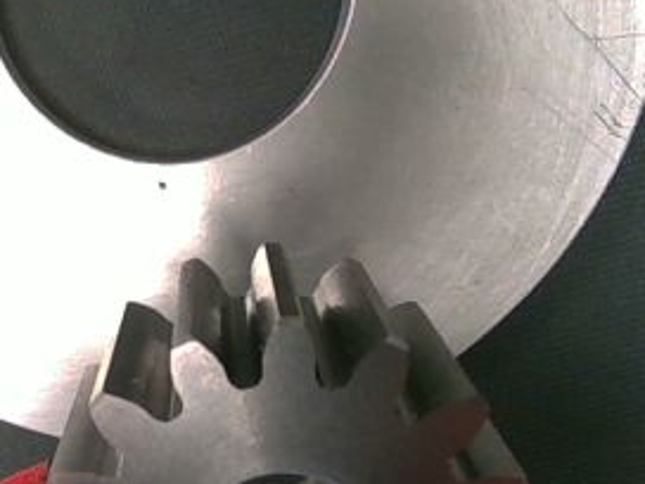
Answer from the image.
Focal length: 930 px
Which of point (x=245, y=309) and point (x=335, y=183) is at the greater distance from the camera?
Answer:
point (x=335, y=183)
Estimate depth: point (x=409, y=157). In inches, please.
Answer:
about 5.1 in
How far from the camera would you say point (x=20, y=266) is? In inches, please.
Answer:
about 4.9 in
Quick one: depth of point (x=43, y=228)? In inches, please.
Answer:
about 4.9 in
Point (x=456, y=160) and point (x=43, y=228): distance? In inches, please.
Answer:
about 2.3 in
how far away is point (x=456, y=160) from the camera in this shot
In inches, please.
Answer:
about 5.1 in
